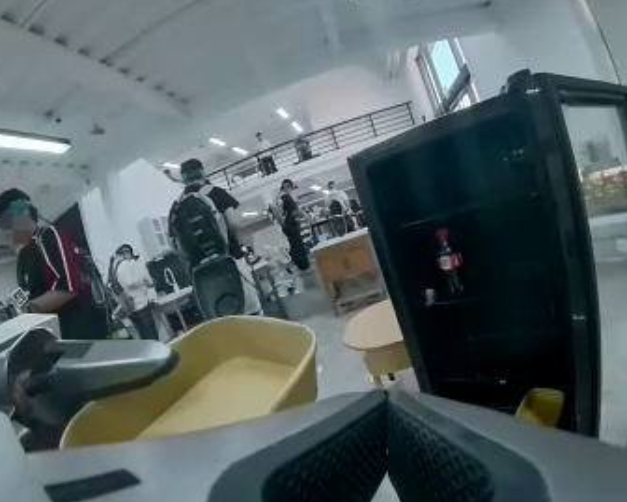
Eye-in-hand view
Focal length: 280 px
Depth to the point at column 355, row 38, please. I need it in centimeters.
About 220.3 centimeters

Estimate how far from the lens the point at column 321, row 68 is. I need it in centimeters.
About 237.0 centimeters

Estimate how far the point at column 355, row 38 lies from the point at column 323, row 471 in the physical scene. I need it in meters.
About 2.924 meters

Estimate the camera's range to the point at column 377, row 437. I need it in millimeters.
About 87 millimeters

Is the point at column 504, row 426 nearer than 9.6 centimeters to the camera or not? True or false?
True

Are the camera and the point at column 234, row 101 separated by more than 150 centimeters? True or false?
True

